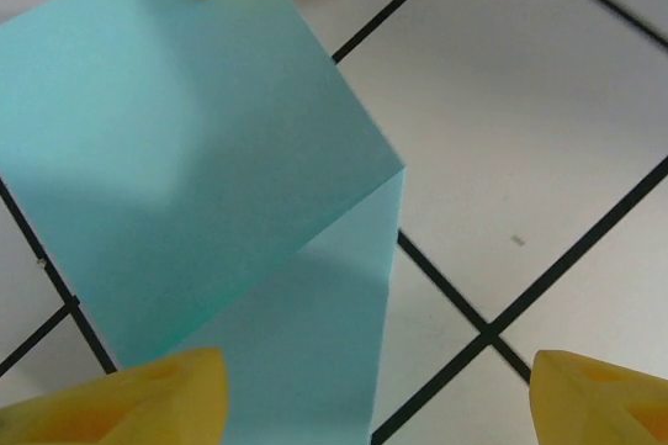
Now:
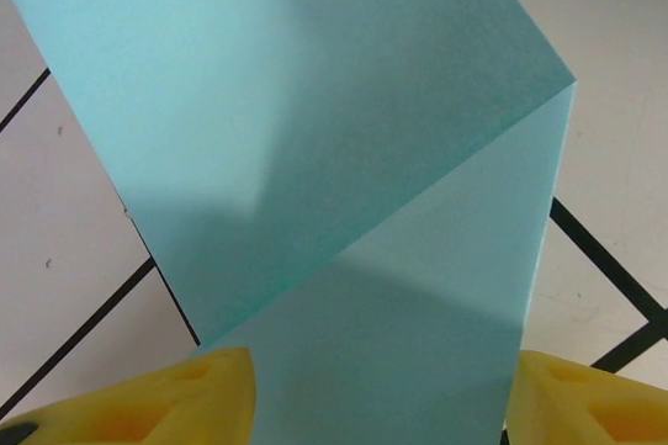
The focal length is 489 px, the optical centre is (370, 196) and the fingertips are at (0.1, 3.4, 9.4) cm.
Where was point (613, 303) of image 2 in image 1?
[455, 321]
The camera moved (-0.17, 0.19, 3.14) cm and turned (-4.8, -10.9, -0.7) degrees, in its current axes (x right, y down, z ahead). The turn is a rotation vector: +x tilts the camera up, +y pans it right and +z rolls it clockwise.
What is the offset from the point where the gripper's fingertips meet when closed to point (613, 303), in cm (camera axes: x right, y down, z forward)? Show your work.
In image 1: (455, 321)
Lens distortion: small
Corrected for the turn = (455, 321) rotated by (4.8, 10.9, 0.7) degrees = (551, 285)
Disparity in x = 551 − 613 = -62 px
Pixels from centre = 551 − 370 = 181 px
Depth = (focal length × move right − pixels from centre × move ahead) ÷ disparity = (489 × (-0.17) − 181 × 3.14) ÷ (-62) = (-83.13 − 568.34) ÷ (-62) = -651.47 ÷ (-62) = 10.5 cm
Right of the camera = (x − centre x) × depth ÷ focal length = (613 − 370) × 10.5 ÷ 489 = 5.2 cm
Down from the camera = (y − centre y) × depth ÷ focal length = (303 − 196) × 10.5 ÷ 489 = 2.3 cm
From the fingertips = (right, down, depth) − fingertips = (5.2, 2.3, 10.5) − (0.1, 3.4, 9.4) = (5.1, -1.1, 1.1) cm
Between the fingers? no
